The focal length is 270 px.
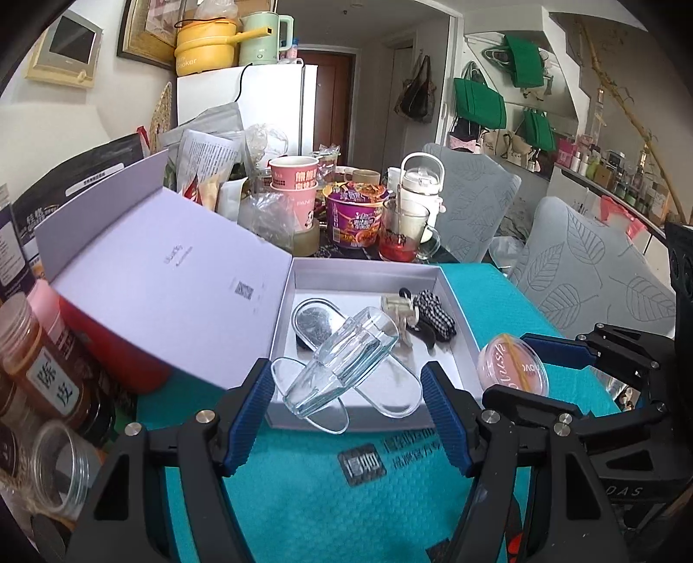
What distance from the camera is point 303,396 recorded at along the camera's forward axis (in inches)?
3.92

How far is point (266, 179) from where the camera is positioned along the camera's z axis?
1.929 ft

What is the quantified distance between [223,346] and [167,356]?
0.173ft

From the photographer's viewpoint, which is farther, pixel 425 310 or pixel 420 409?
pixel 425 310

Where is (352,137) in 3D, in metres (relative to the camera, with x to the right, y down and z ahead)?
(0.111, -2.224, 3.344)

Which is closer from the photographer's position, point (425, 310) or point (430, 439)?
point (430, 439)

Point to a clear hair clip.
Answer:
(347, 366)

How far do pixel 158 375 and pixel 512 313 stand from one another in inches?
20.62

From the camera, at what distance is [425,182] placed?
18.79 inches

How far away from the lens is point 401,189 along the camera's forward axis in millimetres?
522

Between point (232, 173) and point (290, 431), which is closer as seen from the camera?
point (290, 431)

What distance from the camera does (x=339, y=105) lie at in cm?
311.1

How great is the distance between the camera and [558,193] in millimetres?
1155

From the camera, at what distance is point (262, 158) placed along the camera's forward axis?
1.976ft

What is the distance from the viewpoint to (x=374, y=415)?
21.8 cm

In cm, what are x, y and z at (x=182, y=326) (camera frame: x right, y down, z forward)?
(-13.8, 2.9, 19.6)

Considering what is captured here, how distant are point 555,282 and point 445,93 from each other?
1.693 m

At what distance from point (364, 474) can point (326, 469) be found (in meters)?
0.035
